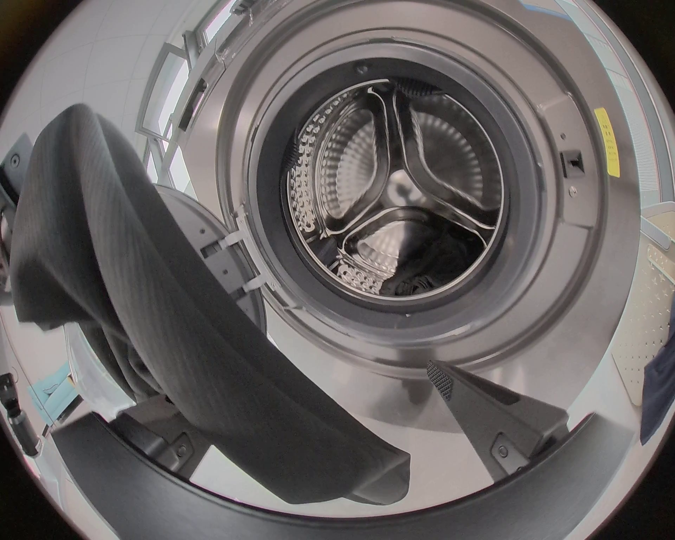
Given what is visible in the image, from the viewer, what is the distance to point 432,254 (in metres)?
0.398

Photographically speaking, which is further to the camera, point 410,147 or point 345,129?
point 345,129

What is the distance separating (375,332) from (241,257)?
0.734ft

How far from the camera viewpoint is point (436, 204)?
36.4 centimetres

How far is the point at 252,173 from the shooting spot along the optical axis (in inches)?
7.88

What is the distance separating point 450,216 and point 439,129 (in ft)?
0.636

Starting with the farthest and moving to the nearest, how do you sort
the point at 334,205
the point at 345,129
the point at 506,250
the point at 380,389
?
the point at 334,205
the point at 345,129
the point at 380,389
the point at 506,250

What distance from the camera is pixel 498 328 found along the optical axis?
0.149 metres

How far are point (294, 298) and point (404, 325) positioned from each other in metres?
0.167

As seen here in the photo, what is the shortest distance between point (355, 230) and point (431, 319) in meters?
0.352

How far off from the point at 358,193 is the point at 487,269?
357 millimetres

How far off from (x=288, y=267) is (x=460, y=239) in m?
0.382

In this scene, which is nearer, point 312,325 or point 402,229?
point 312,325

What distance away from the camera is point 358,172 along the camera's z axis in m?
0.426

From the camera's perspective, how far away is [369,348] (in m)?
0.263

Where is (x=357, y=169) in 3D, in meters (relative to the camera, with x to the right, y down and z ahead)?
(0.049, -0.254, 0.425)

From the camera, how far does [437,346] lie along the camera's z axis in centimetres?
19.8

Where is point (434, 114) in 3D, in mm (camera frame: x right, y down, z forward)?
(207, -334, 290)

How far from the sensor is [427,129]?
31.0 cm

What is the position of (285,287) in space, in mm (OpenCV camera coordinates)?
(-80, 27, 276)

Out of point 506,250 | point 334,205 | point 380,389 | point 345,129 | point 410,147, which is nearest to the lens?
point 506,250

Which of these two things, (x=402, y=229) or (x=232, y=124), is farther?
(x=402, y=229)

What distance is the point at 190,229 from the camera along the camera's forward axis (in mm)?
212
